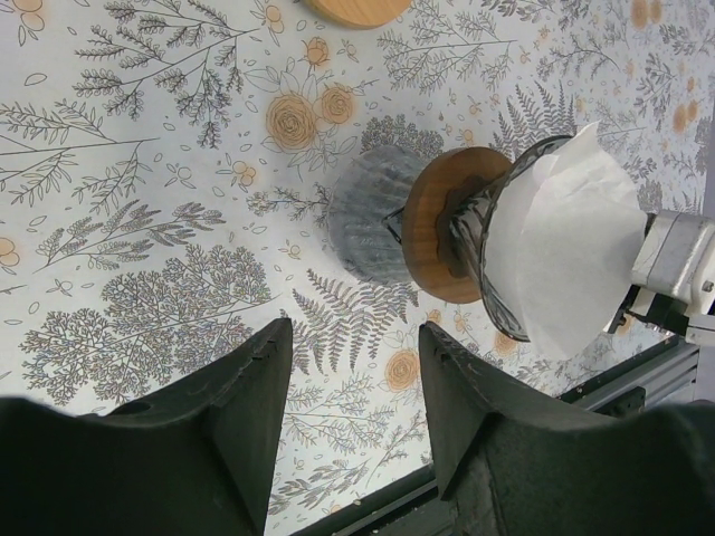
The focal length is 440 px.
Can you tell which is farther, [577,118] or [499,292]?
[577,118]

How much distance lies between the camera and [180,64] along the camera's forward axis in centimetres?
27.0

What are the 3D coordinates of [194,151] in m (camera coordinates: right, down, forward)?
(-0.107, -0.079, 0.282)

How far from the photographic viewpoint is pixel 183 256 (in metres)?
0.288

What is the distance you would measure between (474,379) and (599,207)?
158 millimetres

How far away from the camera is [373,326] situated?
0.382 meters

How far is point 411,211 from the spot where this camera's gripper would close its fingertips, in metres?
0.123

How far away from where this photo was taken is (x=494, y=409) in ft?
0.240

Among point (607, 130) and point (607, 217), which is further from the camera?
point (607, 130)

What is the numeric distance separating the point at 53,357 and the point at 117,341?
1.38 inches

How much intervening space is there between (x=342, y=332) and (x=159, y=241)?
0.524 ft

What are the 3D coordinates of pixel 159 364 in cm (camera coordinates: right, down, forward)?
(-13.4, 6.2, 29.0)

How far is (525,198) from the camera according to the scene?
0.205 metres

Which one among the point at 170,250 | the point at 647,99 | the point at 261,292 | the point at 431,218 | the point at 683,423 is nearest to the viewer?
the point at 683,423

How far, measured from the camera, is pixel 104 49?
0.248 meters

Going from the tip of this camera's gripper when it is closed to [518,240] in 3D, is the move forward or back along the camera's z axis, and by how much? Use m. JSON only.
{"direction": "forward", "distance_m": 0.058}

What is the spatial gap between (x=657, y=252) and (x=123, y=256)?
0.300 metres

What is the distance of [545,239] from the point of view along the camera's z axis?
8.07 inches

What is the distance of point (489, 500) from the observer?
0.225ft

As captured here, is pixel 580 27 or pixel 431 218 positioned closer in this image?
pixel 431 218

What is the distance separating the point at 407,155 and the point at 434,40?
102mm

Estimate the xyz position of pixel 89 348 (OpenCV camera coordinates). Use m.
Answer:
(-0.166, 0.048, 0.267)

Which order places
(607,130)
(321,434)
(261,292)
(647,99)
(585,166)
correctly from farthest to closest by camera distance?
(647,99) → (607,130) → (321,434) → (261,292) → (585,166)

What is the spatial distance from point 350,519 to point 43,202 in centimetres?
35.9

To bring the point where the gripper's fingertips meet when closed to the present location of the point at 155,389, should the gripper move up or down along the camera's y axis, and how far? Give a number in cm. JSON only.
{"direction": "down", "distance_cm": 6.0}

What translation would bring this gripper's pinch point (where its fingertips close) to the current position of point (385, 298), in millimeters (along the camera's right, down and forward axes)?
(26, 4, 236)

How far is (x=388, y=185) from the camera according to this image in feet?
1.207
